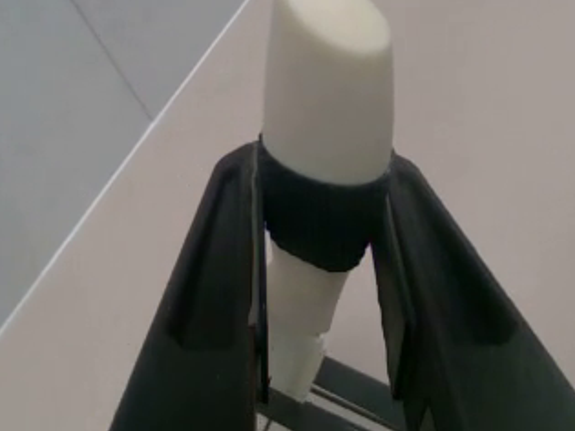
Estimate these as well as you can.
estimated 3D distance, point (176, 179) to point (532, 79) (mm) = 331
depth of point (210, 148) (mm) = 564
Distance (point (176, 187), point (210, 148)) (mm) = 51
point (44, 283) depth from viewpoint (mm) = 514
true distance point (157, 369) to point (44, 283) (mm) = 490
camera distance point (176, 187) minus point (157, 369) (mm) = 478
